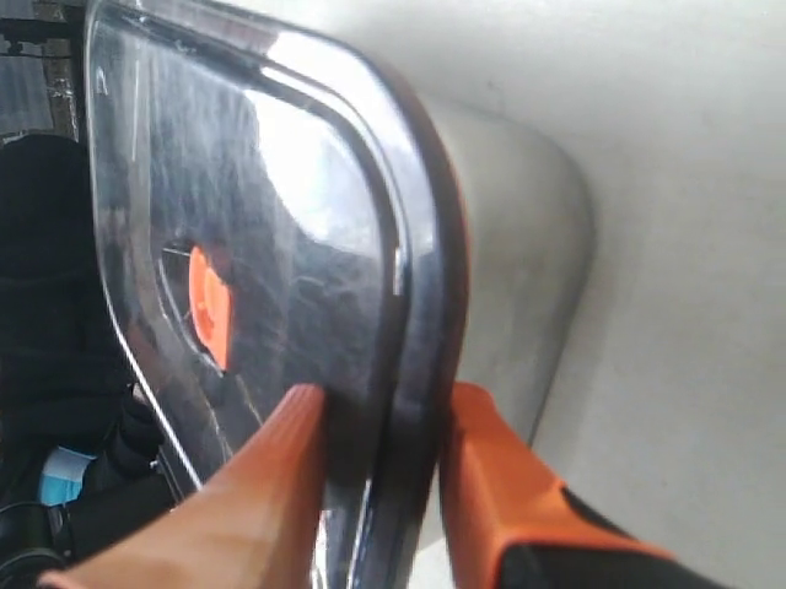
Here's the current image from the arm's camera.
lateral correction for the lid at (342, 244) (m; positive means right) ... -0.008
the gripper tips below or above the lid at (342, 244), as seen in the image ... below
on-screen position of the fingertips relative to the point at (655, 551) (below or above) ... above
